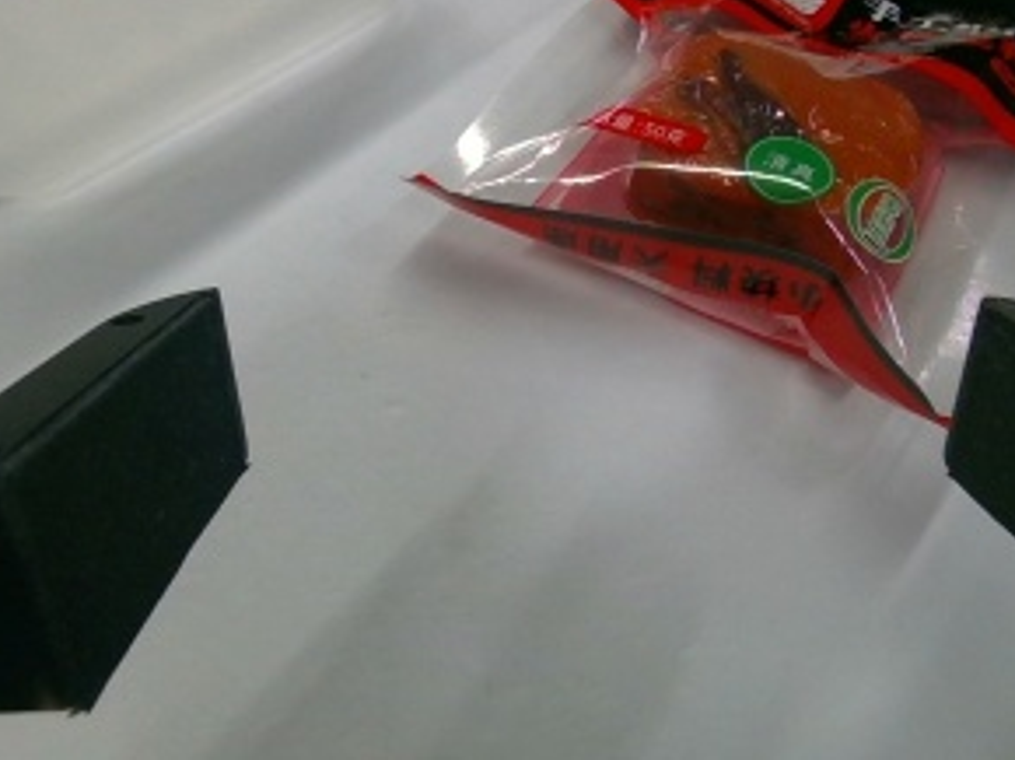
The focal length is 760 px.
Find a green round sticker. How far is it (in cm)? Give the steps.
Pixel: (792, 173)
Edges: (747, 169), (834, 169)
Span in the image = 834 - 747 = 87 px
True span ~ 1.7 cm
Distance from the camera = focal length * true span / span in the image = 760 * 1.7 / 87 = 14.9 cm
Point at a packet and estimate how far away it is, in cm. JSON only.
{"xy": [726, 138], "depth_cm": 15.1}
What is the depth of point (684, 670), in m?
0.122
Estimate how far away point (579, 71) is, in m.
0.201
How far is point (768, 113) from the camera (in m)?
0.154
